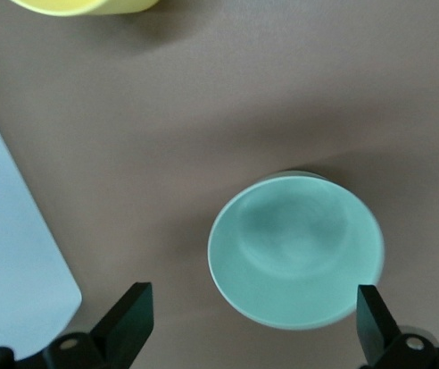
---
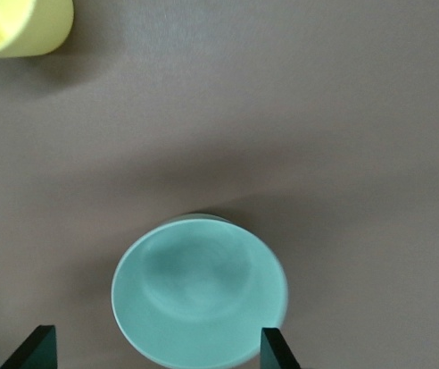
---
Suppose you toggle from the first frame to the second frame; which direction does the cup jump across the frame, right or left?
left
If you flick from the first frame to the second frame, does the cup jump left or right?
left
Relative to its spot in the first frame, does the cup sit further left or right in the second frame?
left
